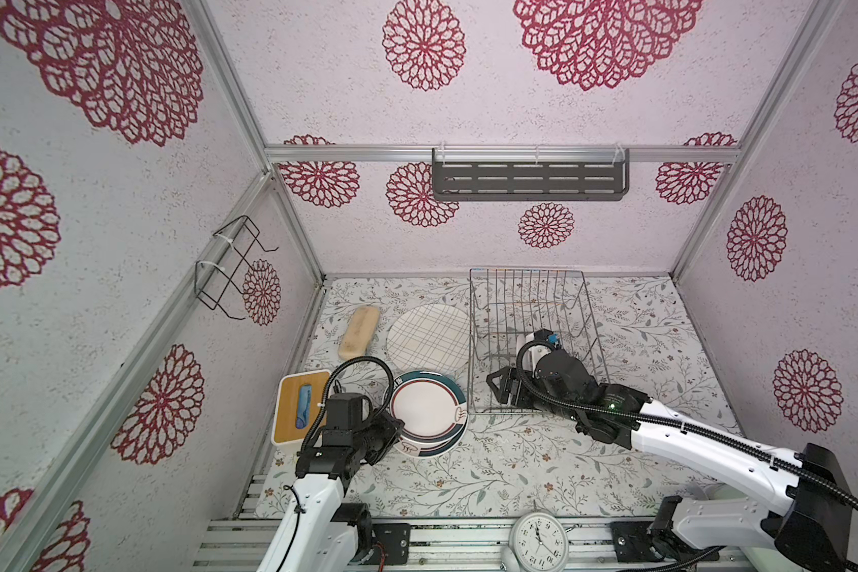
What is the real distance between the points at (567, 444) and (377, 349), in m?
0.56
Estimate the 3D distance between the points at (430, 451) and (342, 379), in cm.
31.8
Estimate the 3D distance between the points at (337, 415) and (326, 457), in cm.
7.4
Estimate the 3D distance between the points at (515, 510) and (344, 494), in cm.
38.1
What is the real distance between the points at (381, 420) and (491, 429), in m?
0.29
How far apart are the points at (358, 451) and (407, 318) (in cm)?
53.3
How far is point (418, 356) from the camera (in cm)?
103.8
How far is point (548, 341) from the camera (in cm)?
69.4
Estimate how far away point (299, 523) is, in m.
0.50
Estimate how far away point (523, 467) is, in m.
0.86
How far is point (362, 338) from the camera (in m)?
1.04
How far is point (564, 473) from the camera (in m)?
0.85
